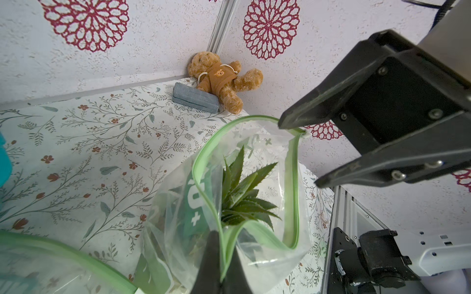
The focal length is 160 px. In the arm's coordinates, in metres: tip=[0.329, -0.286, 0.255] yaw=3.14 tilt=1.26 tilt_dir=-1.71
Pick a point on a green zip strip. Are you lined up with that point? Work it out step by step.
Green zip strip: pixel (56, 248)
Spot straight below the gripper: (163, 286)
Offset right in the image ≈ -0.162 m
Offset up in the image ≈ 0.036 m
Image right, in the arm's axes = (cos(yaw), sin(yaw)) = (cos(3.14), sin(3.14)) = (-1.000, 0.002)
Image up, in the arm's axes = (-sin(yaw), cos(yaw)) = (-0.002, -1.000)
Move = offset right × image right + offset up × image up = -0.162 × (-1.000, 0.002) + 0.036 × (-0.002, -1.000) = (0.162, -0.036) m
Target = tip + move = (0.329, -0.286) + (0.162, -0.036) = (0.491, -0.322) m
Length of the move = √(0.162² + (-0.036)²) = 0.166 m
Lined up (within 0.02 m)? 0.166 ≥ 0.02, so no
